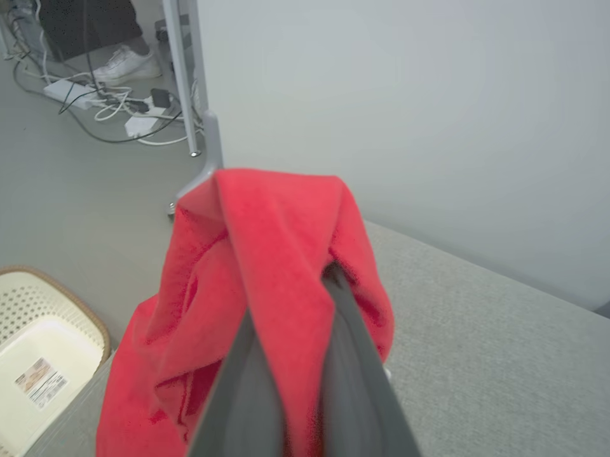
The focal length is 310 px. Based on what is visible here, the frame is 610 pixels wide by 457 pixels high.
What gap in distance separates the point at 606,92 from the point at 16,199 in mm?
1349

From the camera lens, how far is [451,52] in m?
0.437

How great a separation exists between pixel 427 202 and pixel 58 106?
142.7 centimetres

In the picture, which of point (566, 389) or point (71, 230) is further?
point (71, 230)

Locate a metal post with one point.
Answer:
[185, 96]

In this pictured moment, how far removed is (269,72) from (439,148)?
1.156 ft

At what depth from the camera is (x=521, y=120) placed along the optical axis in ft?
1.466

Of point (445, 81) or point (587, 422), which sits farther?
point (445, 81)

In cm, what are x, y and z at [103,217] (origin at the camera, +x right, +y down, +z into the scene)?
(-56.7, -3.0, 87.0)

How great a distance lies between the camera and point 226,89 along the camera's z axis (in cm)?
67.4

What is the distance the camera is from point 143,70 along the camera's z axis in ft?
4.217

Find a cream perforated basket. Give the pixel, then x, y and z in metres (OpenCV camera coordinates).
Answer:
(0, 355), at (-0.585, 0.245, 0.578)

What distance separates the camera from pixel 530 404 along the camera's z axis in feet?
0.881

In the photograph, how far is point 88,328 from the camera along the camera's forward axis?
571mm

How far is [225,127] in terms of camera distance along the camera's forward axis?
74.8 centimetres

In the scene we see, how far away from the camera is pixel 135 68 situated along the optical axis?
126.6 centimetres

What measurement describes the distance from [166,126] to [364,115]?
0.857 meters

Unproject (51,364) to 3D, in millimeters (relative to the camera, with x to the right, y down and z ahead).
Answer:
(-485, 261, 585)

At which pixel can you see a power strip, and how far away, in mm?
(144,125), 1121 mm

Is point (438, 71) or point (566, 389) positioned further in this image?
point (438, 71)
